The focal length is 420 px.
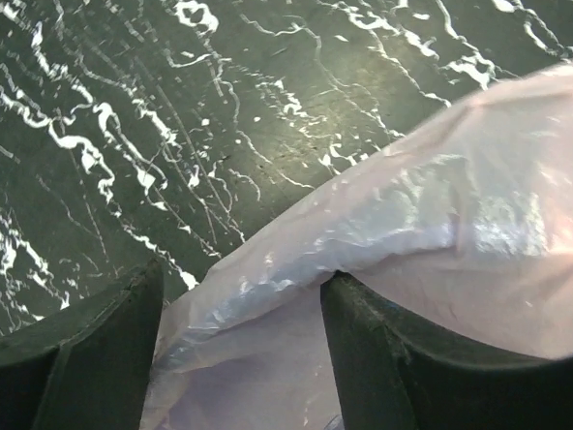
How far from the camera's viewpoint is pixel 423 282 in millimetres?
126

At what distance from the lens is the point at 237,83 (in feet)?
1.265

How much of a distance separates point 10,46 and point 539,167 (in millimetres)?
464

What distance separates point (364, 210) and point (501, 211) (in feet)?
0.114

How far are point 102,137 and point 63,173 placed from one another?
2.19 inches

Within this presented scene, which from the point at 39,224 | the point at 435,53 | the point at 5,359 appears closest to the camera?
the point at 5,359

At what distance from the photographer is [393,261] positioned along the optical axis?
12.6 cm

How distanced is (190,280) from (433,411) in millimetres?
363

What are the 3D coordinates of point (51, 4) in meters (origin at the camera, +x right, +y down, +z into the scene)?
(-0.228, -0.205, 0.385)

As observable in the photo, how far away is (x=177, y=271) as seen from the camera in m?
0.404

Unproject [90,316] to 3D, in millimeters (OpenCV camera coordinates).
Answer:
(-44, 23, 89)

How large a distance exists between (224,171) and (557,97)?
0.301 metres

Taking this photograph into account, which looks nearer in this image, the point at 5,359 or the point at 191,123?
the point at 5,359

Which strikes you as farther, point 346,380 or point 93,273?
point 93,273

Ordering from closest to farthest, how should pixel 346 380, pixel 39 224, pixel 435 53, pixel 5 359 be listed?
1. pixel 5 359
2. pixel 346 380
3. pixel 435 53
4. pixel 39 224

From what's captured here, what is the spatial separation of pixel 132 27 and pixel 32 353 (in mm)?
392

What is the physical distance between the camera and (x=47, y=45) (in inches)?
15.29

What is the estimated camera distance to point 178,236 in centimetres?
40.1

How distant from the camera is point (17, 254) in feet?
1.343

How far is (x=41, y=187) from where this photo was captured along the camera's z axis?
402 millimetres

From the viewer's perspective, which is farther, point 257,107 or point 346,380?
point 257,107

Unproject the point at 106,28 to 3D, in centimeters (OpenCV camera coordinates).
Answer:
(-17.2, -17.9, 38.5)

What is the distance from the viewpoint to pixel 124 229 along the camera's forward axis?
40.2cm
